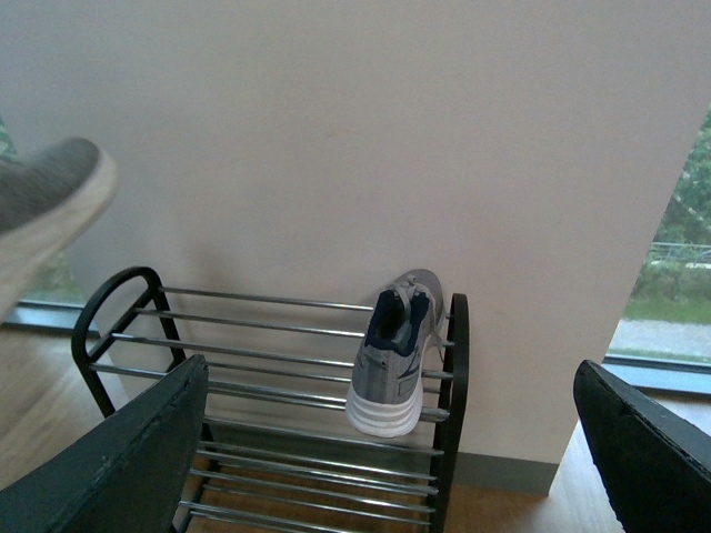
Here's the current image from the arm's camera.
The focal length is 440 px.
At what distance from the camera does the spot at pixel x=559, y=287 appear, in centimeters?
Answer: The range from the camera to the spot at pixel x=559, y=287 is 61.1 cm.
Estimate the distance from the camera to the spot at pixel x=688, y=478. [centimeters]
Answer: The camera sees the spot at pixel x=688, y=478 at a depth of 6.9 cm.
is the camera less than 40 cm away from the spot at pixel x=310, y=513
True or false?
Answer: False.
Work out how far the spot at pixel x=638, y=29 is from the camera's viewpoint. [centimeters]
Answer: The spot at pixel x=638, y=29 sits 44.1 cm from the camera.
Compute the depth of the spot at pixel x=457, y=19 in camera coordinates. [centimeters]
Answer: Relative to the camera, the spot at pixel x=457, y=19 sits at a depth of 46.2 cm.
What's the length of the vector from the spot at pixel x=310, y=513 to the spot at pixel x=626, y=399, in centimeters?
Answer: Going straight from the spot at pixel x=310, y=513 to the spot at pixel x=626, y=399 covers 93.3 cm.
